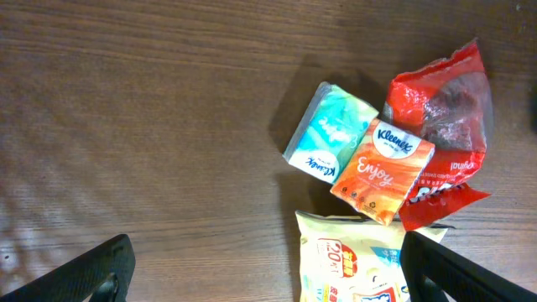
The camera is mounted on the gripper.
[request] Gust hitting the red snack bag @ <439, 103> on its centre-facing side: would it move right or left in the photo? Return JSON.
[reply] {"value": "right"}
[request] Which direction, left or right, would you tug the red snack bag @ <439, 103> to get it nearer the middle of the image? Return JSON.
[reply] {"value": "left"}
